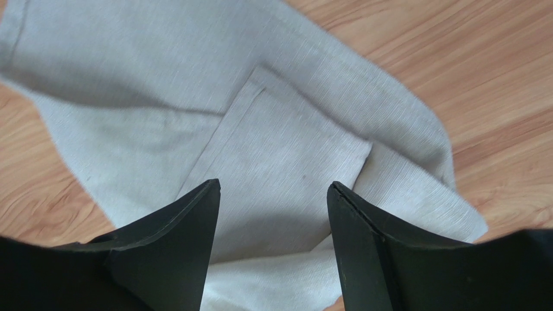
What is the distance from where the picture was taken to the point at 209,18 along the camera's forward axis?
17.0 cm

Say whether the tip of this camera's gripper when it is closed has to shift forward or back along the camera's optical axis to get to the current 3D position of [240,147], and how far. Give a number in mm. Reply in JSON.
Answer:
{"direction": "forward", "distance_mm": 54}

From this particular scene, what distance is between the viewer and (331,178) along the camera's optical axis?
21.4 centimetres

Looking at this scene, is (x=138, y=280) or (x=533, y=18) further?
(x=533, y=18)

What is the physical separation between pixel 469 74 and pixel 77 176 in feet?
0.955

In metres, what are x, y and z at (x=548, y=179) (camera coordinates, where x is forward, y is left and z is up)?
(0.215, -0.215, -0.019)

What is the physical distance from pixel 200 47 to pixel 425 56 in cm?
14.5

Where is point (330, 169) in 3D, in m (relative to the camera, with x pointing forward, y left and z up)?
(0.211, -0.043, -0.011)

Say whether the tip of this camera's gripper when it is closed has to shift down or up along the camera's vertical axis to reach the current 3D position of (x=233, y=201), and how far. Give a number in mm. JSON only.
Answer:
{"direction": "down", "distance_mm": 20}

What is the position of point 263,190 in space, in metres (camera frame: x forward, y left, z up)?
(0.217, 0.007, -0.028)

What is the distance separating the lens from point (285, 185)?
21.6 centimetres

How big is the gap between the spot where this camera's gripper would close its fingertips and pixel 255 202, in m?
0.076

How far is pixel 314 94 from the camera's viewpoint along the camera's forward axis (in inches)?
7.43

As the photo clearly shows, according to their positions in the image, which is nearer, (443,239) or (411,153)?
(443,239)

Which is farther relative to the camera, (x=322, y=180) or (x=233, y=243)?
(x=233, y=243)

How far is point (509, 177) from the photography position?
0.704 ft

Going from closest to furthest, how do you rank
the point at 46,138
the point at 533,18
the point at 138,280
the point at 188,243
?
the point at 138,280, the point at 188,243, the point at 533,18, the point at 46,138

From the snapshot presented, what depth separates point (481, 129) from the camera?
19.9 cm

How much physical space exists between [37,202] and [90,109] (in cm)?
9.7

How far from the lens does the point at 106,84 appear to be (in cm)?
18.5

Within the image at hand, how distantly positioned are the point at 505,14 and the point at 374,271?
7.46 inches

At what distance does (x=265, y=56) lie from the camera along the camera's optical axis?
0.179 meters

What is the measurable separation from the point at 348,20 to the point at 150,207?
0.652ft

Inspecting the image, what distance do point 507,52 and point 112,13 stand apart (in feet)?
0.823

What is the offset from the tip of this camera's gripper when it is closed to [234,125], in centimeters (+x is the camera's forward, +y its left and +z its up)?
(4.7, 2.7, 3.7)

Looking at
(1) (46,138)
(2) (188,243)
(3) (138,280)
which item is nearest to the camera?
(3) (138,280)

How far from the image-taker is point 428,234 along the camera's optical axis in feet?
0.258
